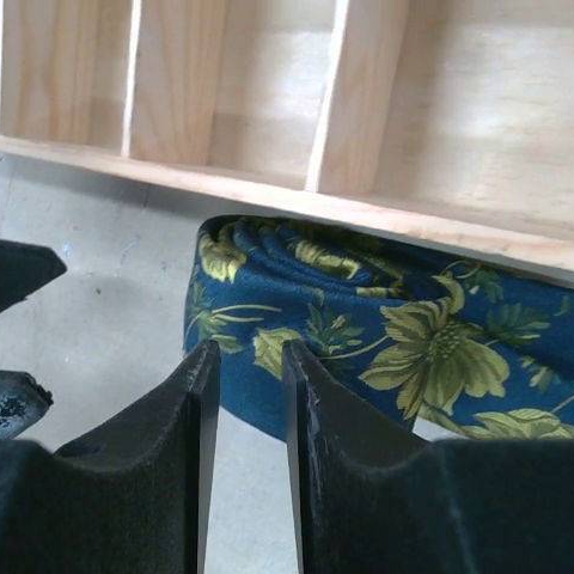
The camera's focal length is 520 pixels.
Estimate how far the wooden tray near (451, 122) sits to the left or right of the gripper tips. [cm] right 6.9 centimetres
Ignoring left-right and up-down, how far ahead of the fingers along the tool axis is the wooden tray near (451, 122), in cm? 7.6 centimetres
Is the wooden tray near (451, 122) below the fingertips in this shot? no
